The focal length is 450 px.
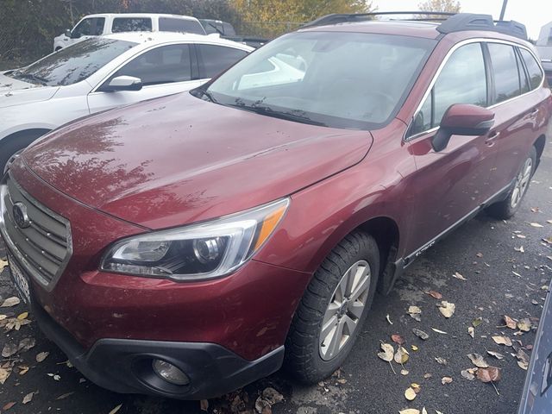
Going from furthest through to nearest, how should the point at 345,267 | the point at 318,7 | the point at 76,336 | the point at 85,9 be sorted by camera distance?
1. the point at 318,7
2. the point at 85,9
3. the point at 345,267
4. the point at 76,336

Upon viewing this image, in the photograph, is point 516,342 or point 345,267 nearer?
point 345,267

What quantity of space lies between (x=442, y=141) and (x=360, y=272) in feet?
3.18

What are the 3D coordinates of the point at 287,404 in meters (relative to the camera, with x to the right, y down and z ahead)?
(0.06, 0.99, 2.28)

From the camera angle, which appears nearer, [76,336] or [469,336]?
[76,336]

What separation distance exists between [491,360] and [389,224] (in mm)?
1107

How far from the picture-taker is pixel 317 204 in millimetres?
1955

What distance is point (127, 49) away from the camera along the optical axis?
4969mm

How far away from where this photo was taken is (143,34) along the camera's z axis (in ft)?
18.0

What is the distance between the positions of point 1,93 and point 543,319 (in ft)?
15.4

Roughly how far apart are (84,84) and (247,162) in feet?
10.6

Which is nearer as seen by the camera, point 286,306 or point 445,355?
point 286,306

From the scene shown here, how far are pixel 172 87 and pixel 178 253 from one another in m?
3.79

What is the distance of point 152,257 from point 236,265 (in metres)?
0.32

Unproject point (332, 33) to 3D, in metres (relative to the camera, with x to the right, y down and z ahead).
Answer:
(0.41, -1.27, 3.30)

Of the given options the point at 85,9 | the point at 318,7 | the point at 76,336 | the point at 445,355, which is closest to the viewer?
the point at 76,336

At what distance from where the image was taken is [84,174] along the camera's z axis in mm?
2008

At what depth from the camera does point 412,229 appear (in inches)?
106

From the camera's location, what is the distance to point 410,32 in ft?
9.93

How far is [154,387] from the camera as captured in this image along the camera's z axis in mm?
1803

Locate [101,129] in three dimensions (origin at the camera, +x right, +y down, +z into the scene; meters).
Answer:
(-0.98, -0.43, 2.54)

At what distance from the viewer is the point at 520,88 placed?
4.07 meters

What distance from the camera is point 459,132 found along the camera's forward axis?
2.65 m
